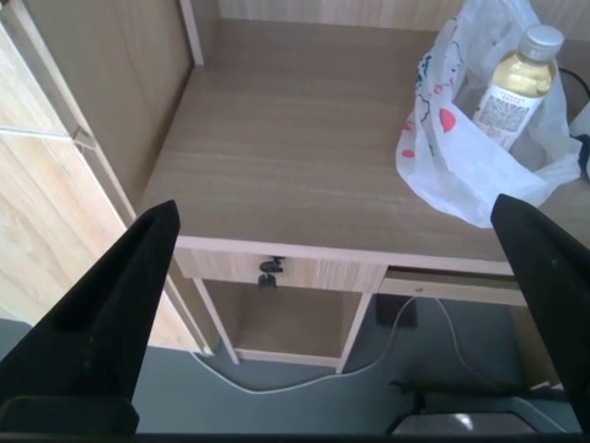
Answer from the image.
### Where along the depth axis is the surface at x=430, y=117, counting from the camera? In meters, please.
Approx. 0.480m.

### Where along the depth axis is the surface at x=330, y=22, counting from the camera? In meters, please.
Approx. 0.717m.

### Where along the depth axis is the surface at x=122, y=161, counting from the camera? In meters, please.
Approx. 0.490m.

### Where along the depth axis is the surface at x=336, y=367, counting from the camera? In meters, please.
Approx. 1.019m.

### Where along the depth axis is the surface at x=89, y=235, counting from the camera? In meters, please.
Approx. 0.572m.

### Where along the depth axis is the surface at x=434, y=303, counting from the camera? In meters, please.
Approx. 1.168m.

